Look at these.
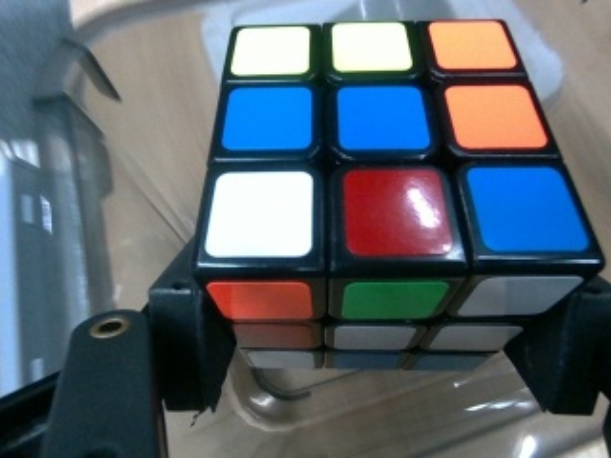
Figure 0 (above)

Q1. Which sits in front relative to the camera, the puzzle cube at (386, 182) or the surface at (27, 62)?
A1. the puzzle cube at (386, 182)

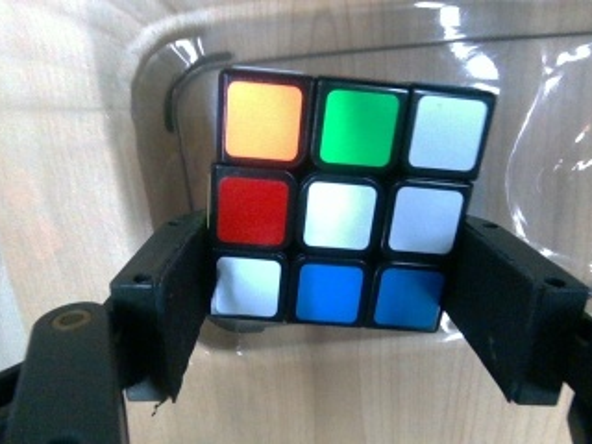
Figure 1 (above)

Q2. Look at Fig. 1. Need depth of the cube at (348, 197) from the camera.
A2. 7.4cm

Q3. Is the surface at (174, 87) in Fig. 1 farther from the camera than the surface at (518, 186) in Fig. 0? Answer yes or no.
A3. yes

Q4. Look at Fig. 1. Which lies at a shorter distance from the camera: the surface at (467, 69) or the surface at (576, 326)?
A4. the surface at (576, 326)

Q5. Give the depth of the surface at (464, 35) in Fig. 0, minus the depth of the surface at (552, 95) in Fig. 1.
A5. -5.8cm

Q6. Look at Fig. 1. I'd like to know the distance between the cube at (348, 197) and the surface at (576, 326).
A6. 4.2cm

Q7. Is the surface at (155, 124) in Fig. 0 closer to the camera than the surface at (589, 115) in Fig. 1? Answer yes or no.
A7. no

